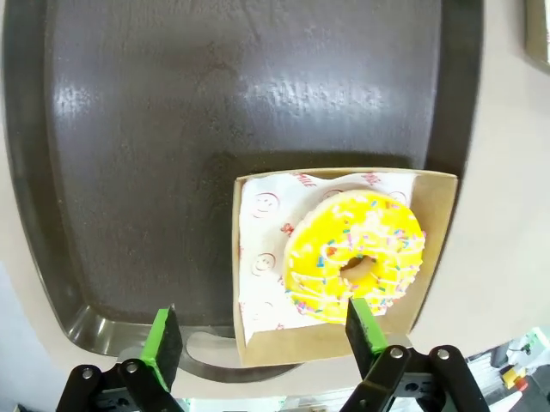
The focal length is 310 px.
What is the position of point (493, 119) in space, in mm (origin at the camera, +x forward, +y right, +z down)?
(192, 171, -70)

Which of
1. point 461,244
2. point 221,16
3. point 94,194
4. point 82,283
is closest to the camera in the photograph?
point 221,16

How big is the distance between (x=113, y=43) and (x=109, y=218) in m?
0.112

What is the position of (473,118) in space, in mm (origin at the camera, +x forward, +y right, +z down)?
(157, 122, -56)

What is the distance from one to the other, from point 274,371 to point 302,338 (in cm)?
3.5

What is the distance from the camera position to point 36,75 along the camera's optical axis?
5.43 inches

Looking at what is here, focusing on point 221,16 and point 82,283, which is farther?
point 82,283

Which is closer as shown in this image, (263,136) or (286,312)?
(263,136)

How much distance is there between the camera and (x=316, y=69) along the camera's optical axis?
16.5 centimetres

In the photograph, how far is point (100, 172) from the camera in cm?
17.4

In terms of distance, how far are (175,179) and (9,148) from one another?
0.111 metres

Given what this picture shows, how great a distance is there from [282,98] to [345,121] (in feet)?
0.133

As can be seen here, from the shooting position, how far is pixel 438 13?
15.4 centimetres

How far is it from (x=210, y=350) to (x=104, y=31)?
240 mm

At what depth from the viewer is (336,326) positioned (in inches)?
9.07

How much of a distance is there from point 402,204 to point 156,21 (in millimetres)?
177

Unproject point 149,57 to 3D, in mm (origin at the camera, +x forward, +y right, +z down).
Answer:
(151, -70, -86)

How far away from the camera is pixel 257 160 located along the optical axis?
183mm

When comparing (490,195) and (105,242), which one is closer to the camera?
(105,242)

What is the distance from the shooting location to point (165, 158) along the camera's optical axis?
0.176 meters

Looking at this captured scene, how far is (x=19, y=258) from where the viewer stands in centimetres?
19.1

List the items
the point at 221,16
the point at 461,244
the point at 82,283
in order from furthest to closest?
the point at 461,244, the point at 82,283, the point at 221,16

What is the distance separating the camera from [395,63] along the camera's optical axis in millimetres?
167
